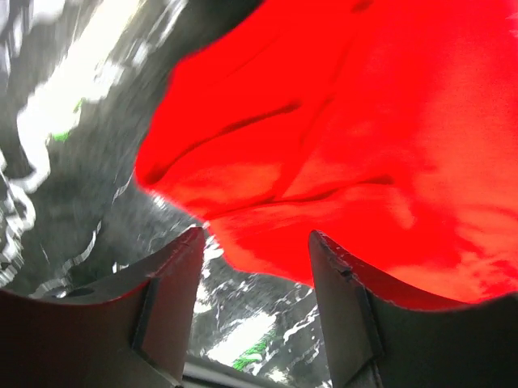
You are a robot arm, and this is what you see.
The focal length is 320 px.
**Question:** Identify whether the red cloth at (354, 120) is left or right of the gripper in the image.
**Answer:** right

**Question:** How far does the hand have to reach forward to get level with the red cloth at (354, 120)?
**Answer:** 8.3 cm

